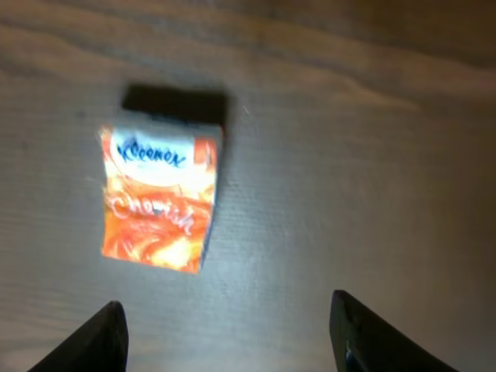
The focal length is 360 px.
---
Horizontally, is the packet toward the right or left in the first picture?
left
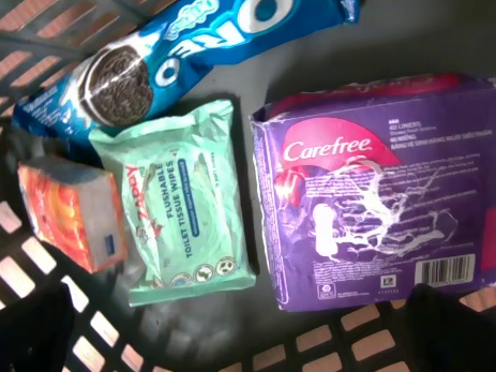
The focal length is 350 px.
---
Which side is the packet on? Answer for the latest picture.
left
